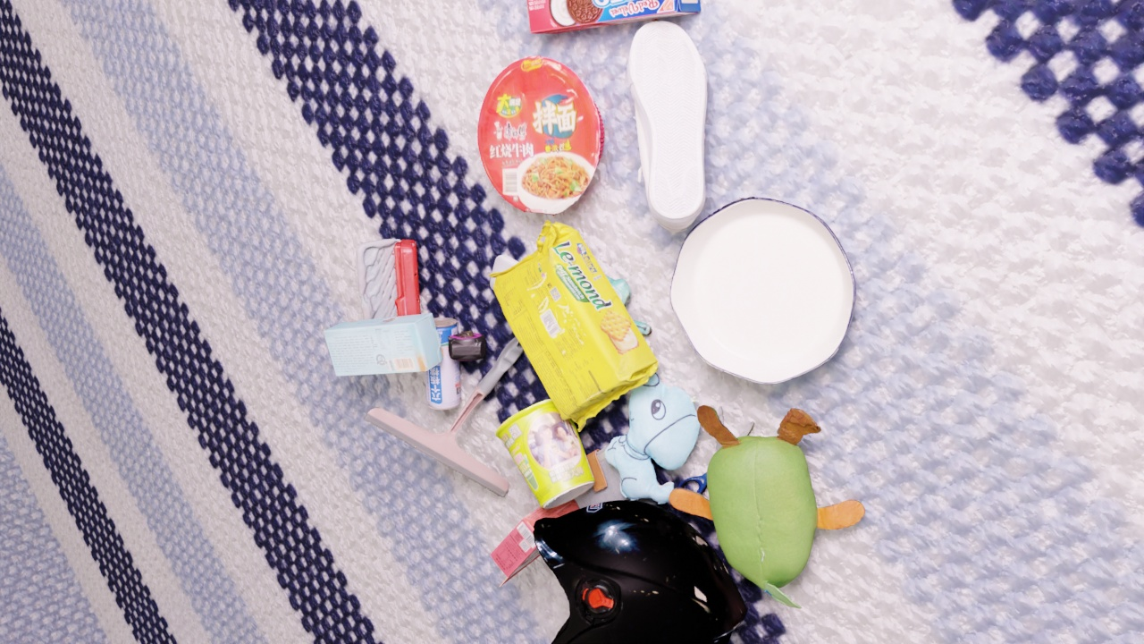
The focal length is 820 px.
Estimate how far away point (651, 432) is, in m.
1.026
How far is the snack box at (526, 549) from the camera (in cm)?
117.8
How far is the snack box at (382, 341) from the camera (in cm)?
121.6
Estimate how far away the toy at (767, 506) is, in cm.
96.7
